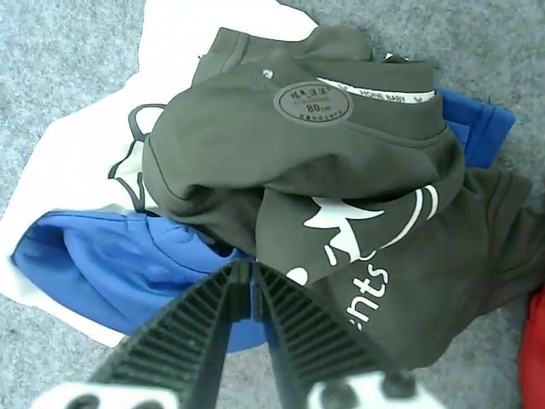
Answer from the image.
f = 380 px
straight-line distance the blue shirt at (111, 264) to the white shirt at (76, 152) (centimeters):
6
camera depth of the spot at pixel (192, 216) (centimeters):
17
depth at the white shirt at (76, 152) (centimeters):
19
